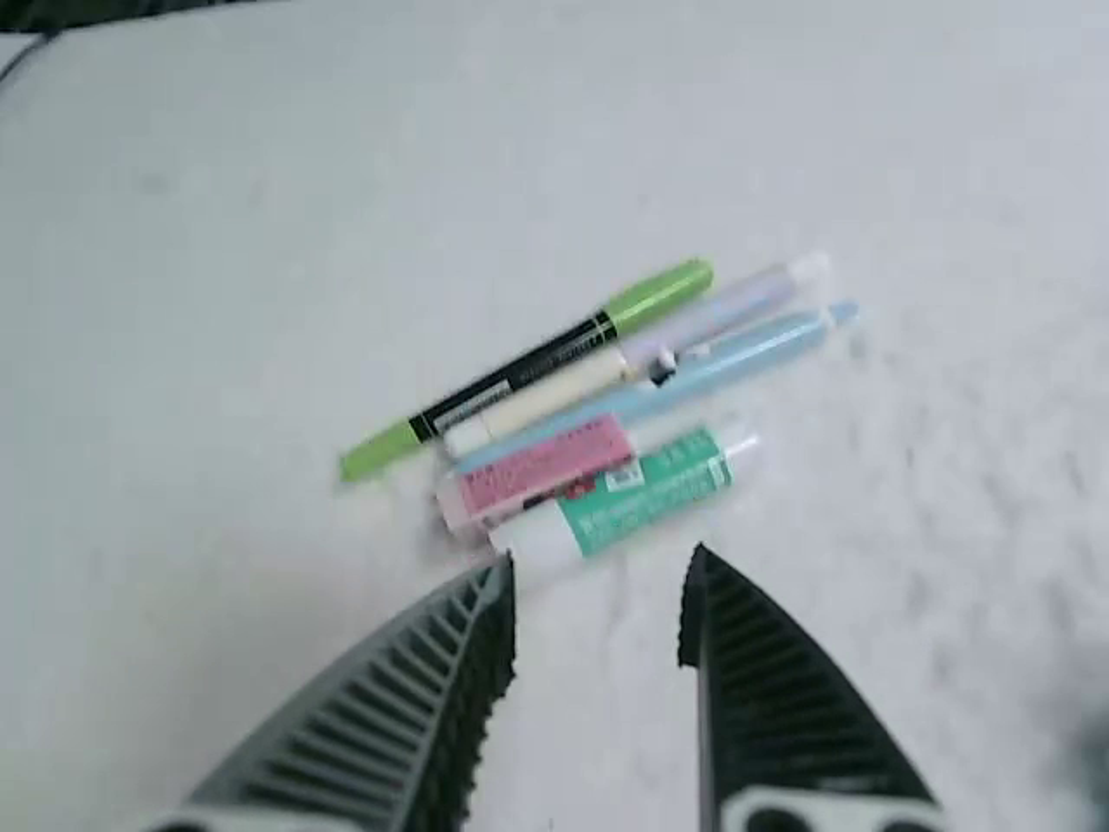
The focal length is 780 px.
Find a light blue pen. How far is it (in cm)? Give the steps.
Pixel: (759, 347)
Endpoints: (458, 469), (857, 308)
Apparent size = sqrt((857 - 458)^2 + (469 - 308)^2) = 430 px
Physical size: about 14.6 cm
Distance = focal length * physical size / apparent size = 780 * 14.6 / 430 = 26.5 cm
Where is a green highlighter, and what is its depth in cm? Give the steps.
Pixel: (655, 295)
Endpoints: (340, 468), (710, 267)
Apparent size = sqrt((710 - 340)^2 + (468 - 267)^2) = 421 px
Physical size: about 14.2 cm
Distance = focal length * physical size / apparent size = 780 * 14.2 / 421 = 26.3 cm
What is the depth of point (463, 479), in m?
0.237
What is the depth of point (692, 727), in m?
0.207
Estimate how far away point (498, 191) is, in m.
0.324
